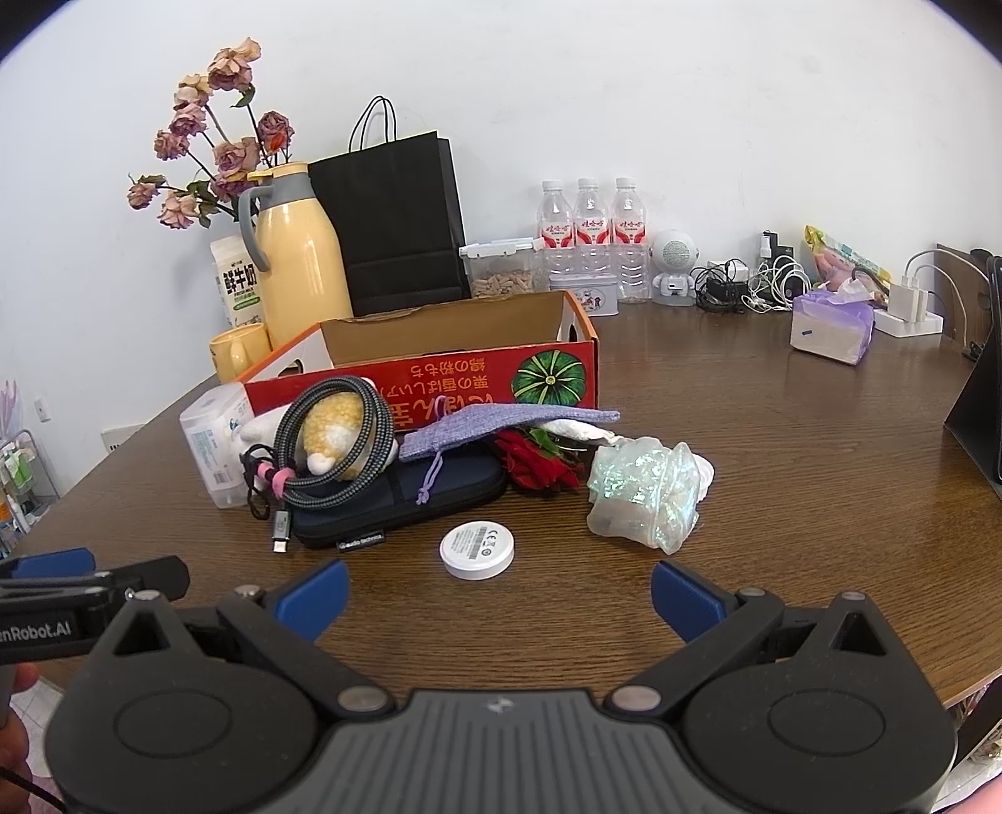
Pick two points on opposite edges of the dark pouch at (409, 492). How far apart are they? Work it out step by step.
True span ≈ 13.7 cm
Opposite edges: (294, 534), (498, 461)
Span in pixels = √((498 − 294)² + (534 − 461)²) = 217 px
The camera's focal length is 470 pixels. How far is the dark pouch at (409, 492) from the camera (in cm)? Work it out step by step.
Distance from the camera = focal length × true span / span in pixels = 470 × 13.7 / 217 = 29.7 cm
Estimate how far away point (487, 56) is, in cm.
60.6
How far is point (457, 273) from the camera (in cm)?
70.8
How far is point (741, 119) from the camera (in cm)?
61.2
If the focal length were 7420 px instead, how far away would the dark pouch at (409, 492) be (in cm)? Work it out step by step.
Distance from the camera = focal length × true span / span in pixels = 7420 × 13.7 / 217 = 468.5 cm
